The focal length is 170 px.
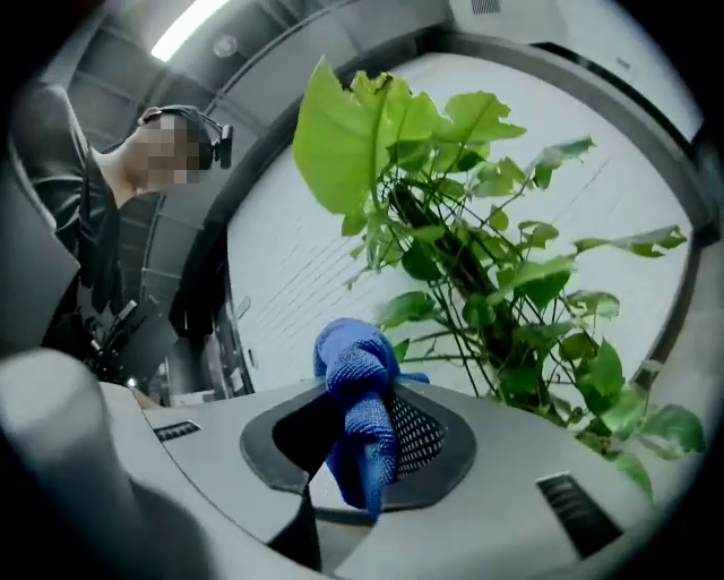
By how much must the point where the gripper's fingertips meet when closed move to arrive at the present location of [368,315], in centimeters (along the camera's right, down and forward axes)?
(3.1, 7.8, 76.6)

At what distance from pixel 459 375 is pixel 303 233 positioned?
1.279m

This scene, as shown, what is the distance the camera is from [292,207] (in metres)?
1.297

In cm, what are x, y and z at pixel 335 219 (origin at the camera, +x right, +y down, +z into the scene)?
(-18.4, -46.4, 106.7)

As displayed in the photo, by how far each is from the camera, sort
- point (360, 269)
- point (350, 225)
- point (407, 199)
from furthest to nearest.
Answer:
1. point (360, 269)
2. point (350, 225)
3. point (407, 199)

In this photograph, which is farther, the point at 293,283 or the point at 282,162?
the point at 282,162

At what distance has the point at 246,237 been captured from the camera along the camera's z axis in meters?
1.606

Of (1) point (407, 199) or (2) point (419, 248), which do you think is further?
(1) point (407, 199)

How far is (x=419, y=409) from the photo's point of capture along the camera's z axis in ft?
0.222

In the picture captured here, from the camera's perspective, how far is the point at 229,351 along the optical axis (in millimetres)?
1812

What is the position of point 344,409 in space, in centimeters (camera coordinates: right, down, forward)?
(-1.1, 6.6, 8.4)

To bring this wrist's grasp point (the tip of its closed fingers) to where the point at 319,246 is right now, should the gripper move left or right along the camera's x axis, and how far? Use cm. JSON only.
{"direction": "left", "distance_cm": 28.2}

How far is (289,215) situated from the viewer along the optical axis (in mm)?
1301

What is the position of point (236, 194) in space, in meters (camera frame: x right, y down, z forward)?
(-1.665, -1.261, 1.781)

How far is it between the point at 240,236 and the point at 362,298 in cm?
175.3

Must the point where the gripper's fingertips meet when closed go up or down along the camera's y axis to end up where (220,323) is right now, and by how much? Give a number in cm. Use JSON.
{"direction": "down", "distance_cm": 42.1}

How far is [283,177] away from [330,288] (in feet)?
4.559

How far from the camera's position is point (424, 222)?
1.426 feet

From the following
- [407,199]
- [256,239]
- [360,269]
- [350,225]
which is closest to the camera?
[407,199]

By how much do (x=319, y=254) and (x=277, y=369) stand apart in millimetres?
883

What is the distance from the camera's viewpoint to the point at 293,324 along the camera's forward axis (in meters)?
1.092

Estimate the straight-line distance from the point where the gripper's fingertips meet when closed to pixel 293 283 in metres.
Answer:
1.152

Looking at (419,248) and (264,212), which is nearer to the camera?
(419,248)

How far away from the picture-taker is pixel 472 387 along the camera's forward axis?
0.624 metres

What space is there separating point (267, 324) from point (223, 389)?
187.5 centimetres

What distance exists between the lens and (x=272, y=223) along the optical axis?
1.397 metres

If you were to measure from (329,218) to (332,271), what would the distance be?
381mm
